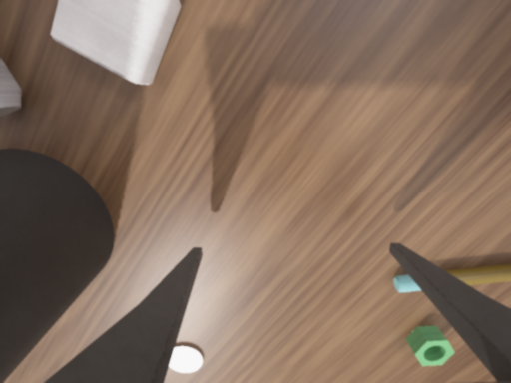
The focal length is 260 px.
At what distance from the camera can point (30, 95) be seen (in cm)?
11.2

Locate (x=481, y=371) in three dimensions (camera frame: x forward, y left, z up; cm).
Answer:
(16.9, -14.5, -11.6)

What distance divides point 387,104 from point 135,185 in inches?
4.70

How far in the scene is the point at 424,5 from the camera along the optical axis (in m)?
0.10

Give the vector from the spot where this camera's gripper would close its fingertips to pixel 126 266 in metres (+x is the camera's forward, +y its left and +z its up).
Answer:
(0.021, 0.088, -0.014)

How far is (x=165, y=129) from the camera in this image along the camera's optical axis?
0.12 metres

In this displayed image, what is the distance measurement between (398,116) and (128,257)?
14.9cm

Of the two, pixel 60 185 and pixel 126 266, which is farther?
pixel 126 266

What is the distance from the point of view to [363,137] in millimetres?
117

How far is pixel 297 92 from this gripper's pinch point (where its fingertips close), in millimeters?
69

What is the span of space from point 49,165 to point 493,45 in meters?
0.19

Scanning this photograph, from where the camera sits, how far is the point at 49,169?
0.11 meters

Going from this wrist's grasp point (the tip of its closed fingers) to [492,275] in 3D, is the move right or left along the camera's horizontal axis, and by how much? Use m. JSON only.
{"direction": "right", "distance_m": 0.102}

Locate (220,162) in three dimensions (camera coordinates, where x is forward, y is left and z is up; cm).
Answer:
(12.1, 1.6, 1.3)

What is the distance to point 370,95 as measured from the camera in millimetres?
111

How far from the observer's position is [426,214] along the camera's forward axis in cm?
13.0

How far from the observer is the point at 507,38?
0.10m

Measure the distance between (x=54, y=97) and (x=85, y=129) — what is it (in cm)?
1.7

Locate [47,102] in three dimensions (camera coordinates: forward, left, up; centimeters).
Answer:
(11.3, 8.9, 3.8)

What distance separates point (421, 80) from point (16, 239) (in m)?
0.16

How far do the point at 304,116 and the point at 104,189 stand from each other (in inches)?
3.91

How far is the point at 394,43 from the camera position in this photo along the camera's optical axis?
0.10 meters

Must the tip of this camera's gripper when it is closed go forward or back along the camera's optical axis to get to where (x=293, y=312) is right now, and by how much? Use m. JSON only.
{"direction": "forward", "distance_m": 0.032}

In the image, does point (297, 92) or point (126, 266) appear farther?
point (126, 266)
